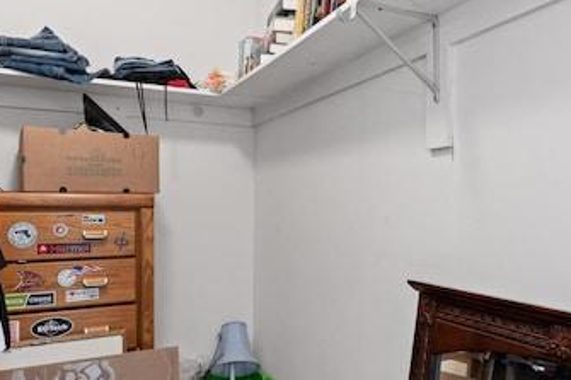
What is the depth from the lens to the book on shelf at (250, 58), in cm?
228.9
